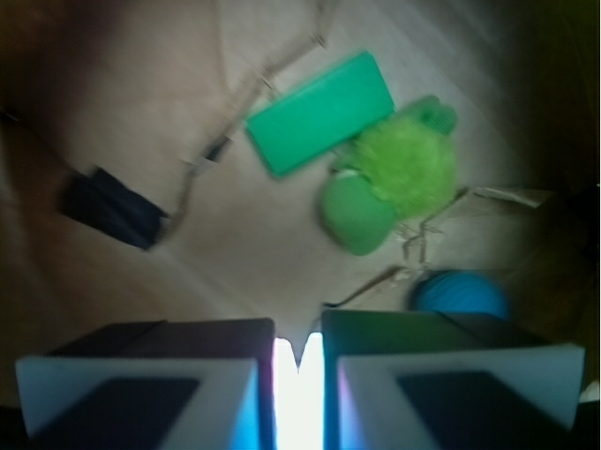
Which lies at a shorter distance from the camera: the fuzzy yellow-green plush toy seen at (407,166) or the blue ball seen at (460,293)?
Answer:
The nearer one is the fuzzy yellow-green plush toy.
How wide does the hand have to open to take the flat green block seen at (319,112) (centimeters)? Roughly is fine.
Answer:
That'd be about 3 centimeters.
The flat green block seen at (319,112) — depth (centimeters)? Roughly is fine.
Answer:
The flat green block seen at (319,112) sits about 13 centimeters away.
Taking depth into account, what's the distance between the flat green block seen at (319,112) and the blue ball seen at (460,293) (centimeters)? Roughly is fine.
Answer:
Just about 11 centimeters.
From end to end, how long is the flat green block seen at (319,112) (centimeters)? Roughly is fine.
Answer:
Best guess, 6 centimeters.
